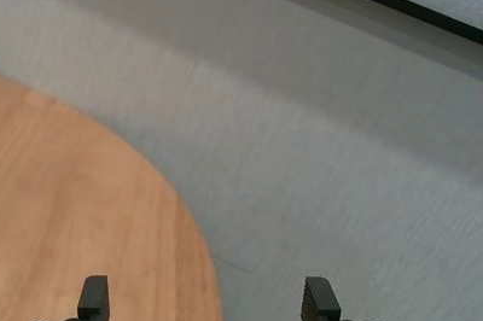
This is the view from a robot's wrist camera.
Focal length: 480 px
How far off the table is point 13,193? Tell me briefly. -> Point 13,193 is 0.0 centimetres above the table.
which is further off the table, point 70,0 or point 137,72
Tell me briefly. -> The one that's higher is point 70,0.
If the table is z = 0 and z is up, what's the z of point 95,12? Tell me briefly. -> Point 95,12 is 11.9 centimetres above the table.
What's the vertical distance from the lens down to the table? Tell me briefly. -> The camera is 25.3 centimetres above the table.
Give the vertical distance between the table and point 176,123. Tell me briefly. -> Point 176,123 is 3.3 centimetres above the table.
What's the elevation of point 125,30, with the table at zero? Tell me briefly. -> Point 125,30 is 11.3 centimetres above the table.
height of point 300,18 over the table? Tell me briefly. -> Measured up from the table, point 300,18 is at 19.5 centimetres.
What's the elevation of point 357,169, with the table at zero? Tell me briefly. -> Measured up from the table, point 357,169 is at 7.1 centimetres.
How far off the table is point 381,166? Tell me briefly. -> Point 381,166 is 8.5 centimetres above the table.
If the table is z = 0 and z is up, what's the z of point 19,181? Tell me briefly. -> Point 19,181 is 0.0 centimetres above the table.
